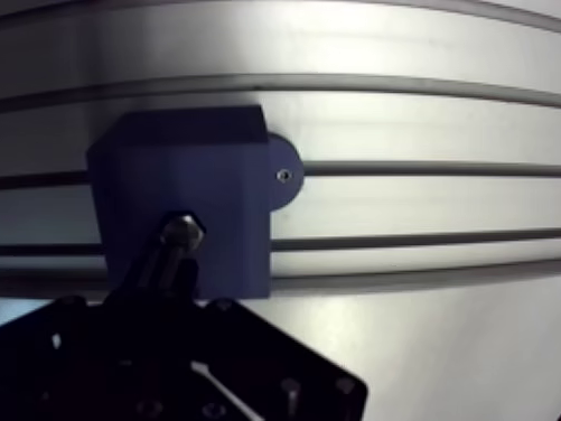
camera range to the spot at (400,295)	28 cm
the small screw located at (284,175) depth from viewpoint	23 cm
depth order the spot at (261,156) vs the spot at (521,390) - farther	the spot at (521,390)
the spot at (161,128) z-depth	18 cm
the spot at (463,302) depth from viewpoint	29 cm
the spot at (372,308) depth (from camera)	28 cm
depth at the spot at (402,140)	24 cm
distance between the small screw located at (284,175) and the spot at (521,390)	33 cm
